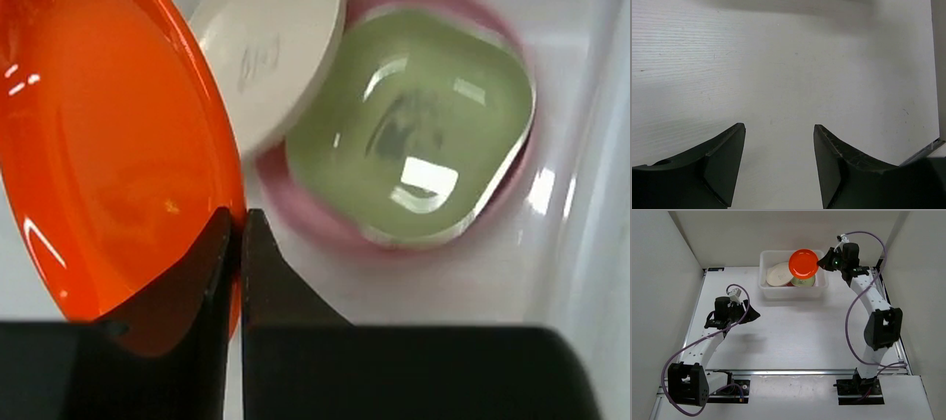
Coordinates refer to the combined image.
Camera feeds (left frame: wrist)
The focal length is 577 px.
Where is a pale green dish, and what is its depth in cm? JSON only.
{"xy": [411, 121], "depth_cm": 38.2}
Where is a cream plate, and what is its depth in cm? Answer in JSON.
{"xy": [272, 40], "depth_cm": 44.7}
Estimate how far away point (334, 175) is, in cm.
39.4
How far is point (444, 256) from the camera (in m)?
0.368
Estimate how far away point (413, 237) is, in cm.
33.8
